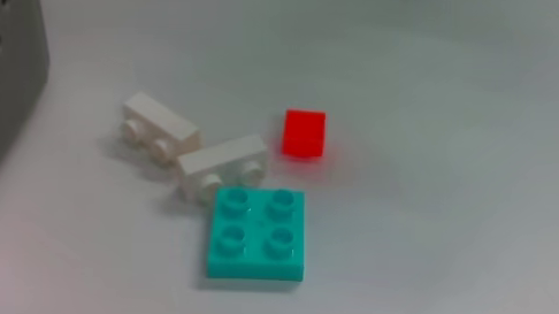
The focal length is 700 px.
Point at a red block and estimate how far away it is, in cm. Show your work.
Position in the image: (305, 130)
Opposite edges: (302, 157), (306, 110)
Size in pixels = √((306 - 302)² + (157 - 110)²) = 47 px
True size ≈ 1.9 cm
Depth = focal length × true size / size in pixels = 700 × 1.9 / 47 = 28.3 cm
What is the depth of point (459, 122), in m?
0.291
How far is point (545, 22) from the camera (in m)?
0.350
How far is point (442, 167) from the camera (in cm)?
27.2
